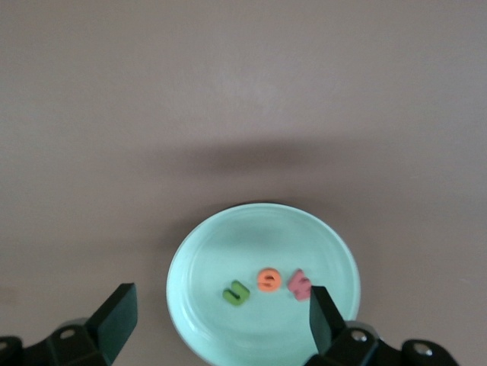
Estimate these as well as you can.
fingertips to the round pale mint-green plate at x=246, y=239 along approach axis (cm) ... 15.0
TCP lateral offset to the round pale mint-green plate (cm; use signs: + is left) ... -1.3
